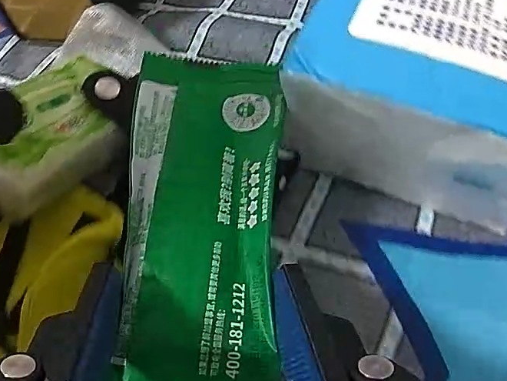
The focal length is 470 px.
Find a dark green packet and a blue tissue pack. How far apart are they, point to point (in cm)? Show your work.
Dark green packet: at (197, 345), depth: about 11.5 cm
Blue tissue pack: at (415, 75), depth: about 12.8 cm
Gap across the image: about 9.7 cm
Depth gap = 12.8 - 11.5 = 1.3 cm
Distance = sqrt(gap across the image^2 + depth gap^2) = sqrt(9.7^2 + 1.3^2) = 9.8 cm
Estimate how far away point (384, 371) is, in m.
0.075
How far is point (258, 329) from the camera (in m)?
0.116
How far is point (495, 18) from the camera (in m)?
0.131
